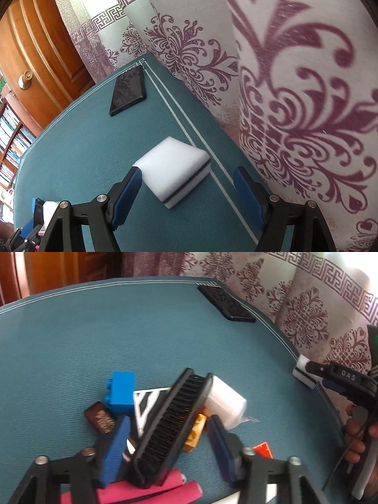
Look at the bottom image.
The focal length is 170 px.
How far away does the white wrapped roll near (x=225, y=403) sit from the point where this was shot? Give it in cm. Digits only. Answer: 13.1
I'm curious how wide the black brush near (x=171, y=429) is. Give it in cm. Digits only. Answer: 2.6
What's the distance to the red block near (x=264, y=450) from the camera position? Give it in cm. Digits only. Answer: 12.3
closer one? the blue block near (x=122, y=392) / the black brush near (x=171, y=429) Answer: black brush
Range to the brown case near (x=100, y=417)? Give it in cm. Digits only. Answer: 12.5
